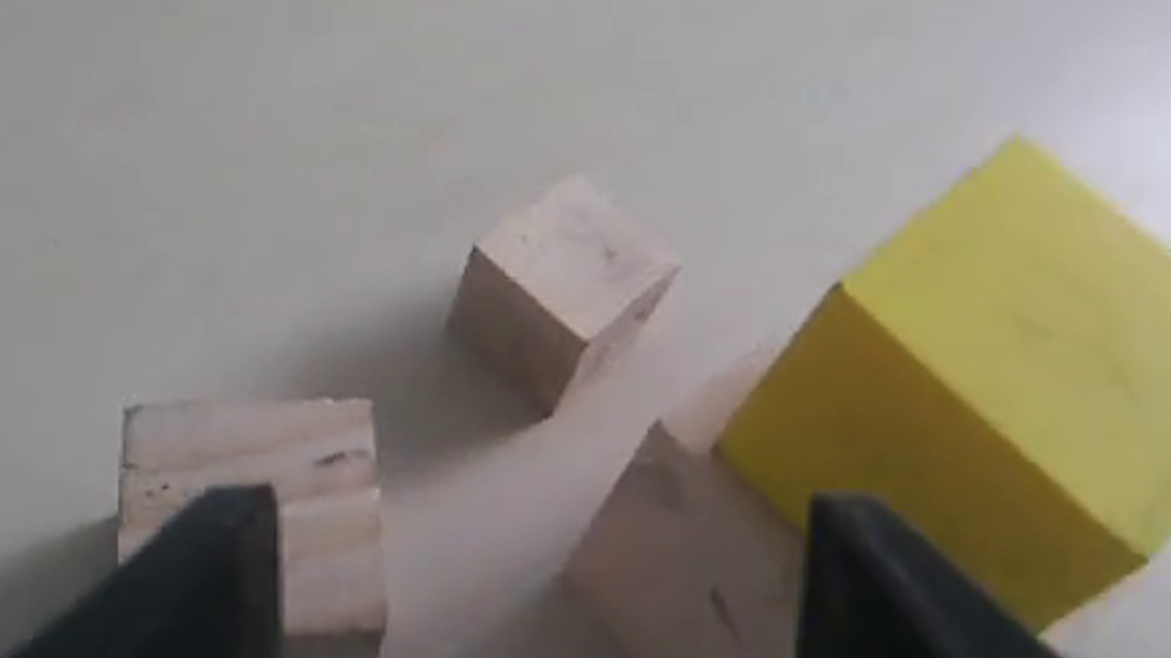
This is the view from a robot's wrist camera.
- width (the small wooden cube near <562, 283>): 5.0 centimetres
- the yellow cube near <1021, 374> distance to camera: 20.5 centimetres
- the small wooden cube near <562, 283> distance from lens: 32.0 centimetres
